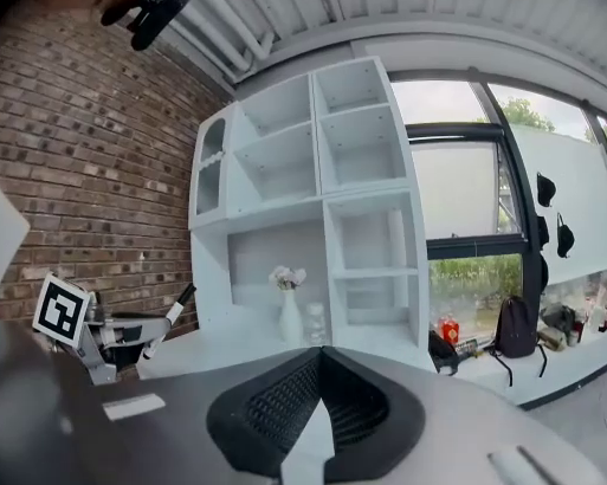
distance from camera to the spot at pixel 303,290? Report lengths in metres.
0.911 m, roughly.
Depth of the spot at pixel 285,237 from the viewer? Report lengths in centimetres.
It's 96.5 cm away.
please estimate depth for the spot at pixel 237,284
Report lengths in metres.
Roughly 1.079 m from the viewpoint.
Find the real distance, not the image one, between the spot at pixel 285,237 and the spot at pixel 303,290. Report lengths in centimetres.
They're about 29.9 cm apart.
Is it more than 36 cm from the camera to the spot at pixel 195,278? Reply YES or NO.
YES
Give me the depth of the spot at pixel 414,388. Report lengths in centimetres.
It's 5.0 cm away.
